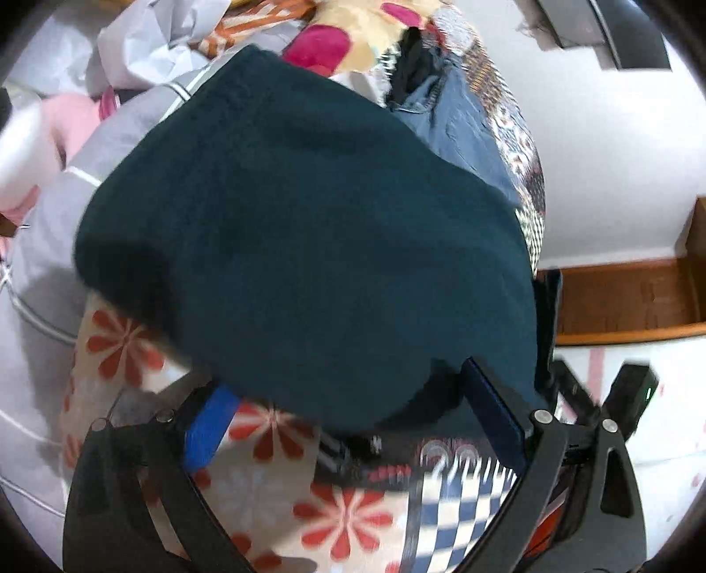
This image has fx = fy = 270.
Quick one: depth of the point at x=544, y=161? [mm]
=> 1302 millimeters
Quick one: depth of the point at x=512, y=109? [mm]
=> 585 millimeters
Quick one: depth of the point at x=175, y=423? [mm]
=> 61 millimeters
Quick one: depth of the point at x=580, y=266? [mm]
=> 1796 millimeters
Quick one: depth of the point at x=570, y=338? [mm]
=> 1192 millimeters
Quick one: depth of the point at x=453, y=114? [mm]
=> 328 millimeters
